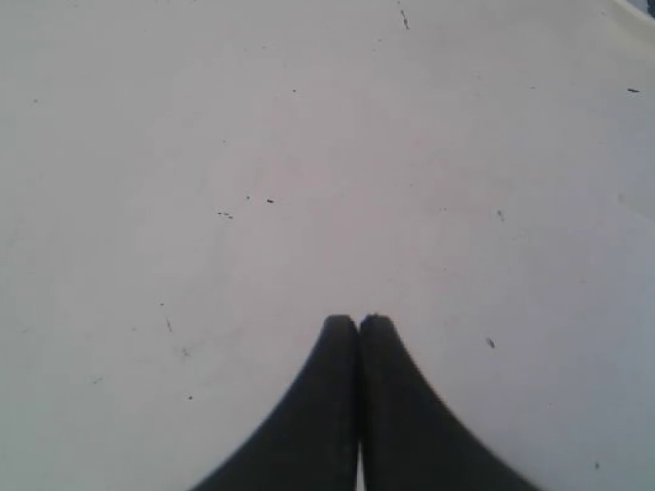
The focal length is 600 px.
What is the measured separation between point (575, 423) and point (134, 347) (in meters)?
0.181

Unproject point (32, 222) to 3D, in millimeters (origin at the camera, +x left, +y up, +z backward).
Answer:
(150, 12, -317)

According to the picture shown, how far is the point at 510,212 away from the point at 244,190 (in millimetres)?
141

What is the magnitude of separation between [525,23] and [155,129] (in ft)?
0.897

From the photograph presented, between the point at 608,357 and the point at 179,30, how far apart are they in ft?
1.163

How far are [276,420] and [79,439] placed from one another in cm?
18.9

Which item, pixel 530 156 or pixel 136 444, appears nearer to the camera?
pixel 136 444

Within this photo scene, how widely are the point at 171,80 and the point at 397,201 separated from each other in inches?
7.13

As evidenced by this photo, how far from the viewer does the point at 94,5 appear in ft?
1.518

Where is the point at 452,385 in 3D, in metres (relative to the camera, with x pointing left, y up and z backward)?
(-0.050, -0.056, -0.249)

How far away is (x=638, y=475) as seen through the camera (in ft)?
0.735

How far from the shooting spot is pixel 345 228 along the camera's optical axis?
307 millimetres

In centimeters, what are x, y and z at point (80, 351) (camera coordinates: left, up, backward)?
(10.4, -4.4, -26.7)

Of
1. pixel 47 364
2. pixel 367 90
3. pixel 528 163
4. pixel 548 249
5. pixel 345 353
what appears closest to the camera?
pixel 345 353

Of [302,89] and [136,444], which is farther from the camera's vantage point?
[302,89]

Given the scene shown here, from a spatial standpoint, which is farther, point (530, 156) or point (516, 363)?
point (530, 156)

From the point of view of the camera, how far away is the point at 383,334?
0.356 feet

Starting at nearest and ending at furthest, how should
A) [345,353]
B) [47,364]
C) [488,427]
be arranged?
[345,353]
[488,427]
[47,364]

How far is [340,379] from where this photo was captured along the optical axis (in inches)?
3.62

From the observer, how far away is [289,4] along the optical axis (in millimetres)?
459

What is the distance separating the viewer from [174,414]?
9.72 inches

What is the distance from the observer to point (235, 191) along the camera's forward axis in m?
0.327

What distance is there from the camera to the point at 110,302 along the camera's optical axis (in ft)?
0.926
